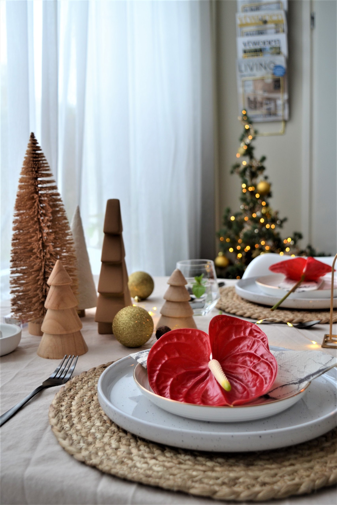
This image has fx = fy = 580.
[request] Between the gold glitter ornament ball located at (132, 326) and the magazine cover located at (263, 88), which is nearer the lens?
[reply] The gold glitter ornament ball.
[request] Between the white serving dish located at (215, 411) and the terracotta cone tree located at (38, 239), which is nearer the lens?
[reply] The white serving dish.
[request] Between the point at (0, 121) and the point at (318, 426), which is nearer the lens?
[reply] The point at (318, 426).
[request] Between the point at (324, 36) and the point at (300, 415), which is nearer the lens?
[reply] The point at (300, 415).
